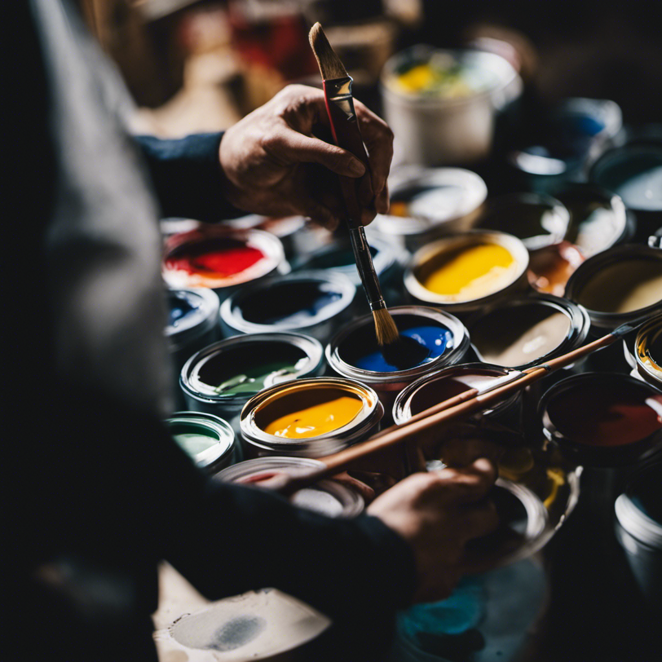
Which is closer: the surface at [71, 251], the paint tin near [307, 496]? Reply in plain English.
Looking at the surface at [71, 251] and the paint tin near [307, 496], what sits nearer the lens is the surface at [71, 251].
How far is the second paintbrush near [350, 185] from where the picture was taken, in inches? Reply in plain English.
The depth of the second paintbrush near [350, 185] is 24.2 inches.
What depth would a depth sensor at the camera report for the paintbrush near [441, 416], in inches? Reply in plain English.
From the lens, the paintbrush near [441, 416] is about 21.1 inches away.
